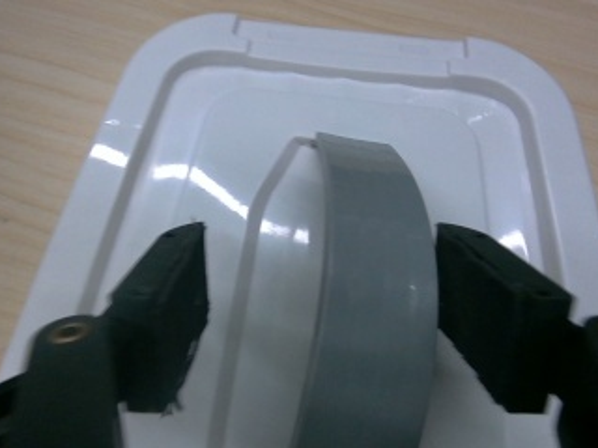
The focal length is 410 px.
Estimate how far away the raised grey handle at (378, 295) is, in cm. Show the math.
Actual size ≈ 2.2 cm
Opposite edges: (321, 291), (435, 299)
Size in the image = √((435 - 321)² + (299 - 291)²) = 114 px
Depth = focal length · actual size / size in the image = 410 · 2.2 / 114 = 7.9 cm
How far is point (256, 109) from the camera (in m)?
0.16
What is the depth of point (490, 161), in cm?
14.6
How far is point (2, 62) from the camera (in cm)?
17.2
